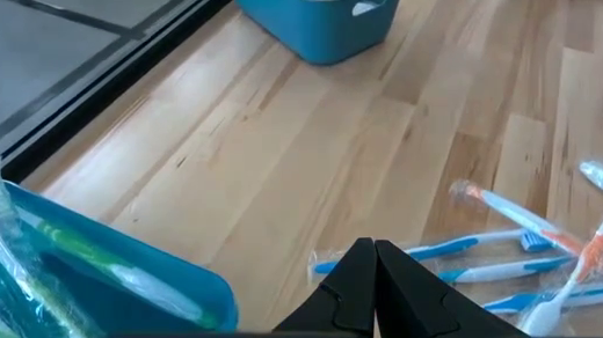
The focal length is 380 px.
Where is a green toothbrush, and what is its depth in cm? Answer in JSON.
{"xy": [133, 279], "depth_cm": 22.1}
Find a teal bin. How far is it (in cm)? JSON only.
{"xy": [327, 30], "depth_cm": 36.4}
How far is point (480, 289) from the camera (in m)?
0.260
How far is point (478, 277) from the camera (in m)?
0.261
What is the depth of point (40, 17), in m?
2.010
